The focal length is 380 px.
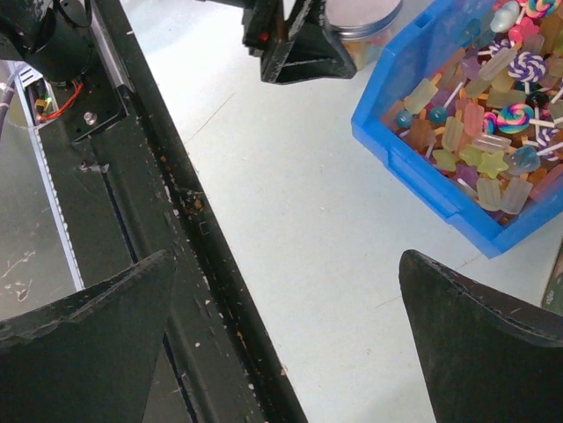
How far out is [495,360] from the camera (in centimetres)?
7.9

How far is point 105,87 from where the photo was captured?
431mm

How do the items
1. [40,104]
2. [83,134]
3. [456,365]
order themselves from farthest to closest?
[40,104]
[83,134]
[456,365]

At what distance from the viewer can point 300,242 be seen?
13.71 inches

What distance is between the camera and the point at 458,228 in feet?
0.96

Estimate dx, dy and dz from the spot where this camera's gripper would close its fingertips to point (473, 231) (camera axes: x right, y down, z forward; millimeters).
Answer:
(138, -4, 123)

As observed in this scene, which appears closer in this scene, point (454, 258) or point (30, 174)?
point (454, 258)

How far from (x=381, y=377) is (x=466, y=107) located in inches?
9.13

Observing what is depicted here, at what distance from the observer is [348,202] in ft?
1.14

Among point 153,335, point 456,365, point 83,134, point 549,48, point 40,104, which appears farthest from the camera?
point 40,104

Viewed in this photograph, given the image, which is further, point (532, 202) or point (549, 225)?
point (549, 225)

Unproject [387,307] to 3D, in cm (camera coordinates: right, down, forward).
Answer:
(9.0, 8.1, 31.8)

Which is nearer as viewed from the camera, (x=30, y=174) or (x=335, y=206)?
(x=335, y=206)

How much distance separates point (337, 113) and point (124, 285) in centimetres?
30.6

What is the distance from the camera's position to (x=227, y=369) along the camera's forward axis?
1.089 ft

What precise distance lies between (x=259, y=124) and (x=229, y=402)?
10.26 inches

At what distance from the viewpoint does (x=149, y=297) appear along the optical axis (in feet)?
0.41

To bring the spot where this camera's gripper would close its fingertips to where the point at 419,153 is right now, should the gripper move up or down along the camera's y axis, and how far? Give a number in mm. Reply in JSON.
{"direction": "up", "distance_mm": 64}

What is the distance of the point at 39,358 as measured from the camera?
7.0 cm

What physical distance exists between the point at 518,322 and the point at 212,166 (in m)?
0.34

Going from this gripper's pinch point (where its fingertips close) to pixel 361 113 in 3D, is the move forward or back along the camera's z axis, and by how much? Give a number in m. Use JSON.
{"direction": "forward", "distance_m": 0.147}

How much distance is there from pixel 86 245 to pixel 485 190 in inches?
14.66

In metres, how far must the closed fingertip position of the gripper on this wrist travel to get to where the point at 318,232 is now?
0.20

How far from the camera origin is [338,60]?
0.31 m

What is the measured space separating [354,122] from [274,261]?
0.466 feet

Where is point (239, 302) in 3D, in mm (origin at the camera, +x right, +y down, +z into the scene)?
(-40, 86, 360)

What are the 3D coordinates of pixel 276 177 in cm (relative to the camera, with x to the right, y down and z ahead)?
(-0.5, -3.3, 36.9)
